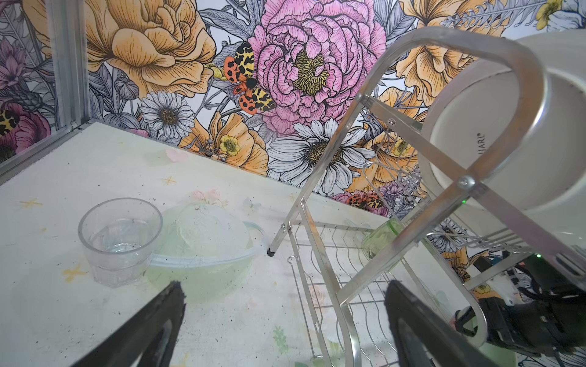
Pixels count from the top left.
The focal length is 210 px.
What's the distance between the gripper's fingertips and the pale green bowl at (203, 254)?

Measured from the fingertips, the pale green bowl at (203, 254) is 32.4 cm away.

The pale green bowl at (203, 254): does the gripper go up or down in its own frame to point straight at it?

To aim directly at the pale green bowl at (203, 254), the end effector must shift, in its own frame, down.

